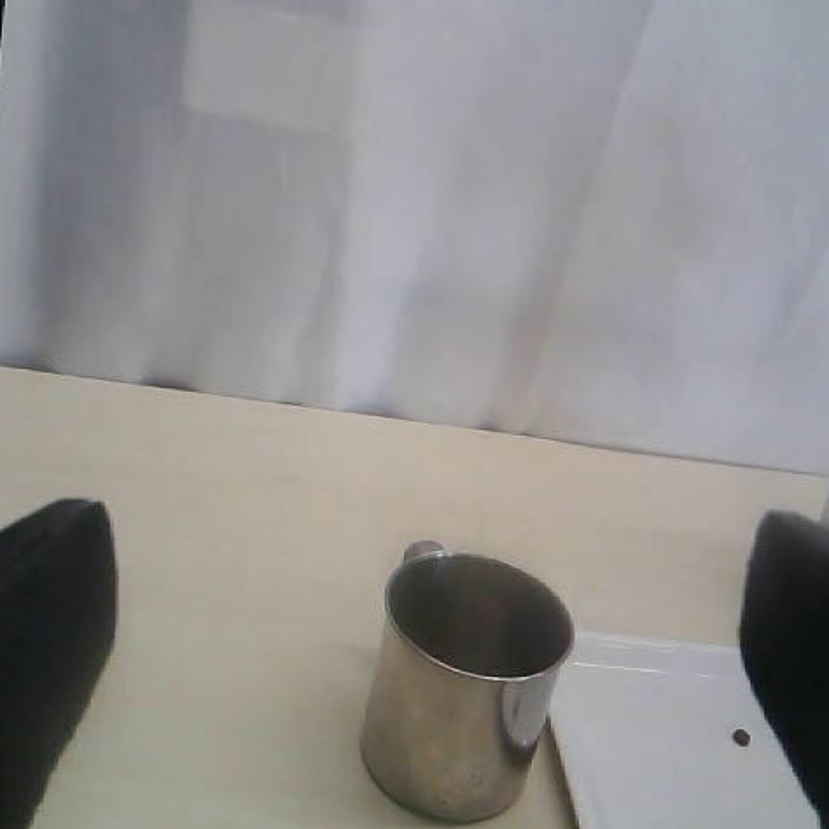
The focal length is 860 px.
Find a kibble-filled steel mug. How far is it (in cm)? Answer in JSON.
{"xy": [480, 637], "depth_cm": 40.8}
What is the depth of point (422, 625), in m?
0.39
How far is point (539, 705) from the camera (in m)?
0.35
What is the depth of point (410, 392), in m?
0.71
